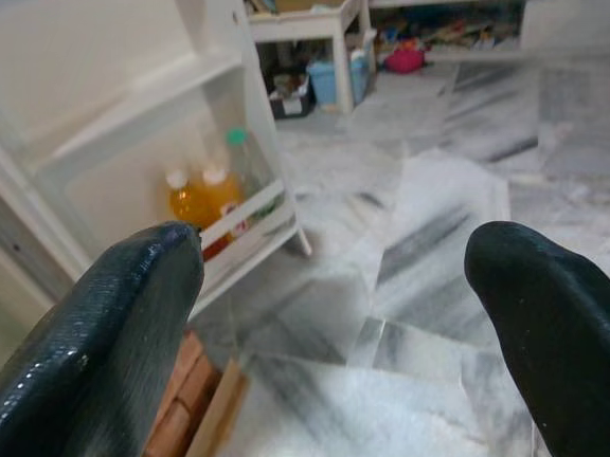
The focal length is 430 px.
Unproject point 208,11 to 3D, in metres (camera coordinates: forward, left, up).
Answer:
(0.605, 0.137, 0.308)

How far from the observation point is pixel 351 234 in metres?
1.19

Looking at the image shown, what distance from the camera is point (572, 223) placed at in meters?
1.07

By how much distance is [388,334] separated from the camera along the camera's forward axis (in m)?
0.94

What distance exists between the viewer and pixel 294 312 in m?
1.03

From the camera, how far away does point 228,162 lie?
0.73 m

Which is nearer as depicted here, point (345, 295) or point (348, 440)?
point (348, 440)

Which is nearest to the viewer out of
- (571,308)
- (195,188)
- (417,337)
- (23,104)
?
(571,308)

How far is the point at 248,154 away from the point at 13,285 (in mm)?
385

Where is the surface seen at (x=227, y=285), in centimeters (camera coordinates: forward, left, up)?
(75.9, 13.5, -9.8)

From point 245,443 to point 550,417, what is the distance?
2.797ft

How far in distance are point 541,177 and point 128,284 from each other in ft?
4.47

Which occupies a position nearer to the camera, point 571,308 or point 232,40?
point 571,308

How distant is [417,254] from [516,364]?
1.03 meters

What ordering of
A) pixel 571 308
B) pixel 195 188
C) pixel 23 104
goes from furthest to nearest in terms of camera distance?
pixel 195 188
pixel 23 104
pixel 571 308

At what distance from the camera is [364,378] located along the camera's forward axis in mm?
879

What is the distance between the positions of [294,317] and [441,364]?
33.8cm

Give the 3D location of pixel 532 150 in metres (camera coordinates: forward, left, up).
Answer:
(1.321, -0.704, 0.242)

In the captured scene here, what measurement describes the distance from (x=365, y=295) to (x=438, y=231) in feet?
0.92

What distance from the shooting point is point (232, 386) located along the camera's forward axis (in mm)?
892

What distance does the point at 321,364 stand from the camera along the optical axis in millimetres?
920

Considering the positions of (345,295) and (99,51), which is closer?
(99,51)

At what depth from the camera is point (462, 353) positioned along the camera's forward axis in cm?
87.9
